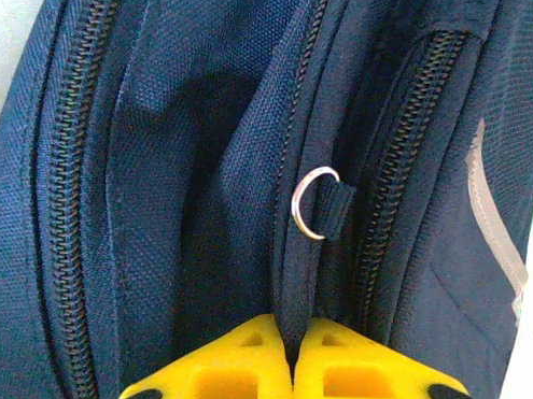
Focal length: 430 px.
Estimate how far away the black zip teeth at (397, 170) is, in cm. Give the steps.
Real size ≈ 5.8 cm
Edges: (357, 290), (445, 32)
Size in pixels = sqrt((445 - 357)^2 + (290 - 32)^2) = 273 px
Depth = focal length * real size / size in pixels = 430 * 5.8 / 273 = 9.1 cm
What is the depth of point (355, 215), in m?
0.091
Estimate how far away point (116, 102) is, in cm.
8.6
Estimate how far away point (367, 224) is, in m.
0.090
